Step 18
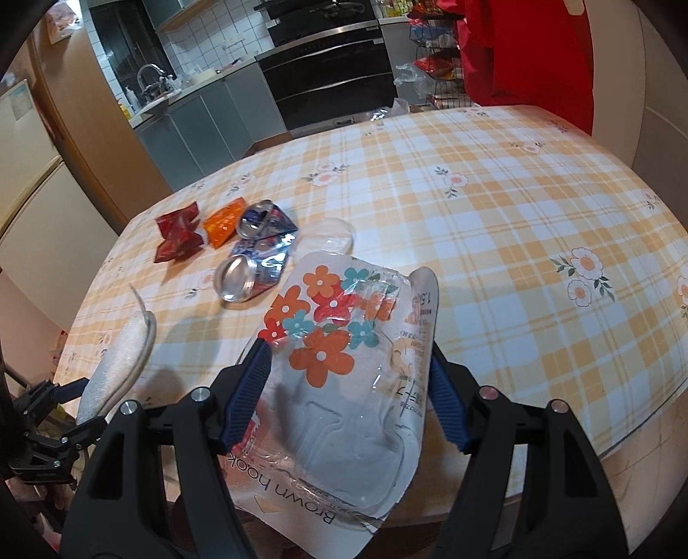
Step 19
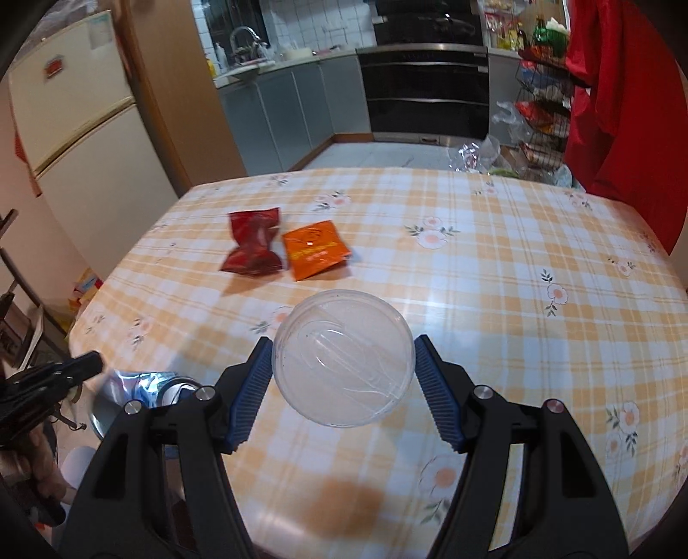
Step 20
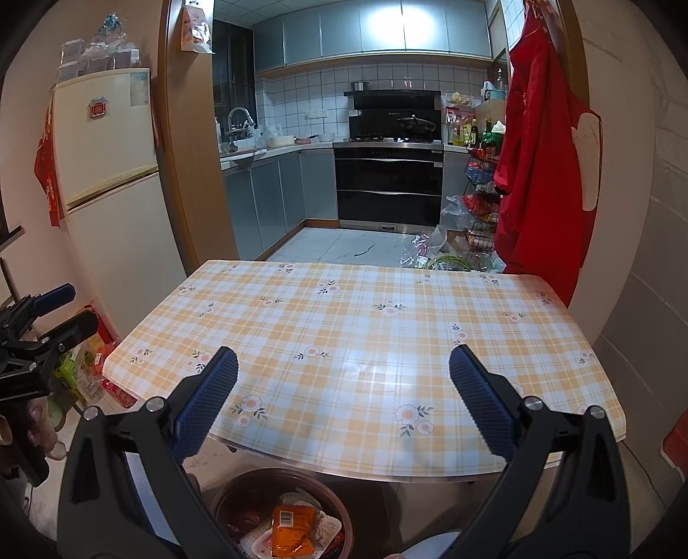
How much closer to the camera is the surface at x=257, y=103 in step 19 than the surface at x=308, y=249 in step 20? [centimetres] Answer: 90.9 cm
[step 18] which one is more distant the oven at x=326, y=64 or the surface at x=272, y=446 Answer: the oven at x=326, y=64
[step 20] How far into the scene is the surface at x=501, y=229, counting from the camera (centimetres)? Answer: 92.7 cm
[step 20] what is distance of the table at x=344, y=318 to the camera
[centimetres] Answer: 60.2 cm
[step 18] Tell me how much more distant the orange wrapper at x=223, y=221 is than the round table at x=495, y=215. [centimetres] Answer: 9.3 cm
